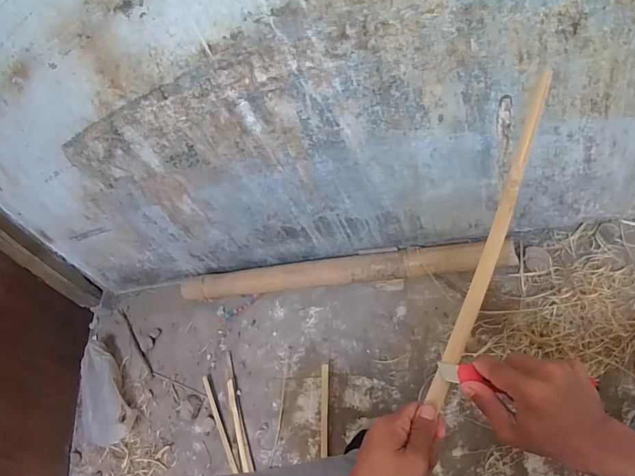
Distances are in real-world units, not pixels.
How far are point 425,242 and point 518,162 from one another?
1.745 feet

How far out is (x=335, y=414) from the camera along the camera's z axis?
819mm

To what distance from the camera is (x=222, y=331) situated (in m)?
1.04

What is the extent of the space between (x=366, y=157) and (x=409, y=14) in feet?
0.96

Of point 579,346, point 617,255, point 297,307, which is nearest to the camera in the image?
point 579,346

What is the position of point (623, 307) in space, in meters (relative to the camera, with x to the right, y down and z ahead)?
(0.616, 0.130, 0.682)

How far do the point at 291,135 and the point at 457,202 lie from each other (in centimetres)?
36.4

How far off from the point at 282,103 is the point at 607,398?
0.80m

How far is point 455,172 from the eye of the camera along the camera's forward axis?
76.3cm

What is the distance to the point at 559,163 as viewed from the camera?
69.9 cm

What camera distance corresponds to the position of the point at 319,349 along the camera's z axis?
91.6 cm

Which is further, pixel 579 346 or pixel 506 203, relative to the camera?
pixel 579 346

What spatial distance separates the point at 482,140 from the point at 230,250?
0.65 m

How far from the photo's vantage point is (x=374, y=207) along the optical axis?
87.4cm

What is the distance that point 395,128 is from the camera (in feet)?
2.29

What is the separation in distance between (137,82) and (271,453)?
2.517ft

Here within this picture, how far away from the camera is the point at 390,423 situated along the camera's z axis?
1.064ft

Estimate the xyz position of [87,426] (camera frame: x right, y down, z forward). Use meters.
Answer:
(-0.703, 0.509, 1.009)

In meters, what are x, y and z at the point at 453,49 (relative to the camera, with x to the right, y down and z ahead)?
(0.187, -0.284, 0.555)

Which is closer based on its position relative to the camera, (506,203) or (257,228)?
(506,203)

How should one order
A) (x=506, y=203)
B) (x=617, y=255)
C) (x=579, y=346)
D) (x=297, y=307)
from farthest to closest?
(x=297, y=307) > (x=617, y=255) > (x=579, y=346) > (x=506, y=203)

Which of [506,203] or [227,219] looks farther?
[227,219]

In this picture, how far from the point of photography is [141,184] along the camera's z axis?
84.7 centimetres
